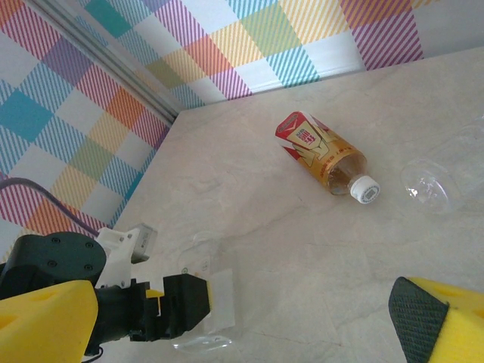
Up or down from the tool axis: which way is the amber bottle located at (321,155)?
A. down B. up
A
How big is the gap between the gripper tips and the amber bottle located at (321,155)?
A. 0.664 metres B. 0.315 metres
B
